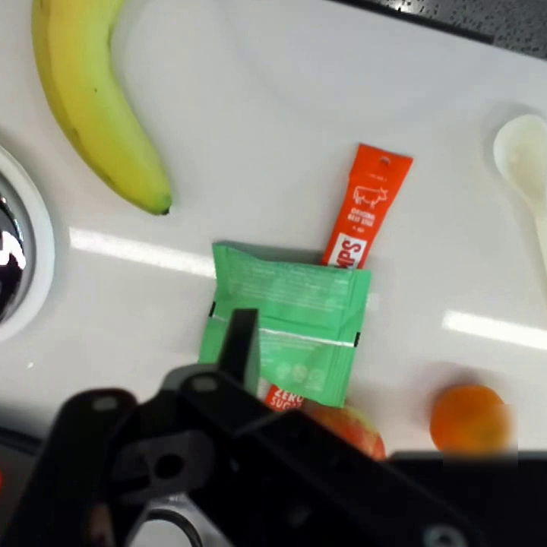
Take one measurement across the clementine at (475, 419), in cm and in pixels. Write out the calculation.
True span: about 5.0 cm
Endpoints: (431, 415), (509, 423)
Span in the image = sqrt((509 - 431)^2 + (423 - 415)^2) = 78 px
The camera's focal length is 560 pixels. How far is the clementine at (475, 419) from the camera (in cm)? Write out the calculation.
Depth = focal length * true span / span in the image = 560 * 5.0 / 78 = 35.9 cm
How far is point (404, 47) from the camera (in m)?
0.327
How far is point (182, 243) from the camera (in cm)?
35.4
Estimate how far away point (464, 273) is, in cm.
37.0
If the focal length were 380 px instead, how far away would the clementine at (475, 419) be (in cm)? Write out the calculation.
Depth = focal length * true span / span in the image = 380 * 5.0 / 78 = 24.4 cm
